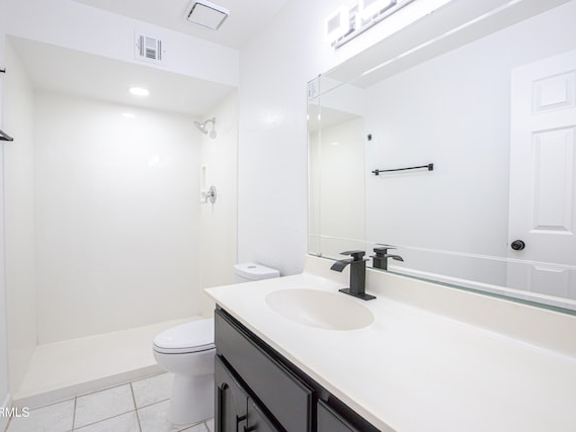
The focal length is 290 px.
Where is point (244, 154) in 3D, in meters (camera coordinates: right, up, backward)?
(-0.34, 0.48, -2.23)

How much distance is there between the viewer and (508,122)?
87 cm

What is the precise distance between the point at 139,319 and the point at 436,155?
2.87 m

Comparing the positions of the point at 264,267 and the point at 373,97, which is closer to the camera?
the point at 373,97

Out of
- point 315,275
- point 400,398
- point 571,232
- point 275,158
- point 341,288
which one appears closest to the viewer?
point 400,398

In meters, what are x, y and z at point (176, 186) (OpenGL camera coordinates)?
(-1.14, 0.30, -2.92)

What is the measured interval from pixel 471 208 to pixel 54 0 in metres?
2.43

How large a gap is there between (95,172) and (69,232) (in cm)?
56

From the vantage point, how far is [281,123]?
70.9 inches

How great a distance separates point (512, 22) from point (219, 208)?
2.27 m

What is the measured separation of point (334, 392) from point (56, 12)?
7.84 feet

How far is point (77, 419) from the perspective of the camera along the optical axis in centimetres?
161

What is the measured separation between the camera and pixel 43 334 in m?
2.34

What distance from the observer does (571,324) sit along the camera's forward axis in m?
0.70

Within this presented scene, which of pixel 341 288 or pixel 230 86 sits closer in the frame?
pixel 341 288

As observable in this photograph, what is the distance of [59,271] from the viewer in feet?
7.89

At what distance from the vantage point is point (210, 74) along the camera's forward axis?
7.11ft

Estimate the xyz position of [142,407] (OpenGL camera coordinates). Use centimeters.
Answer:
(-88, -116, -172)

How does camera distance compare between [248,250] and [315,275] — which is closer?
[315,275]

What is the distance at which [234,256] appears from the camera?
2391 mm

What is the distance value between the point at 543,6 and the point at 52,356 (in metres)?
3.28

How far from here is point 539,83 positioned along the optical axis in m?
0.80

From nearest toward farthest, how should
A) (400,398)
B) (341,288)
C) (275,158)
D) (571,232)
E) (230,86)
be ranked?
(400,398), (571,232), (341,288), (275,158), (230,86)
